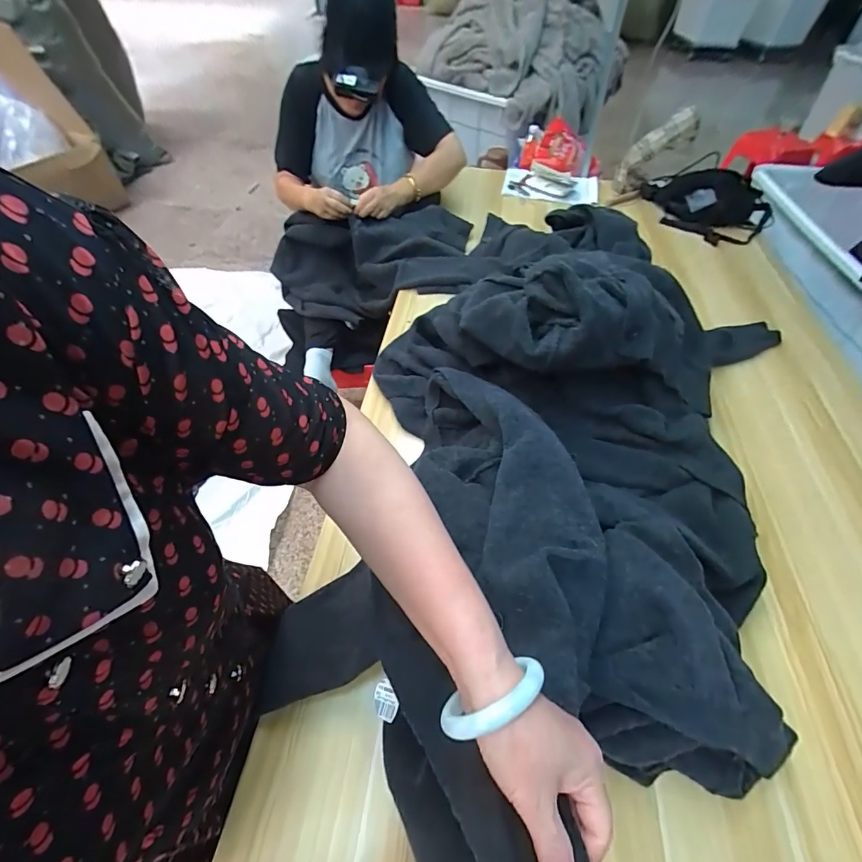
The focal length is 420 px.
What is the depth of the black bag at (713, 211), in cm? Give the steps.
Endpoints: (644, 183), (760, 232)
Actual size ≈ 38.2 cm
Apparent size = √((760 - 644)² + (232 - 183)²) = 126 px
Distance = focal length · actual size / apparent size = 420 · 38.2 / 126 = 127.3 cm
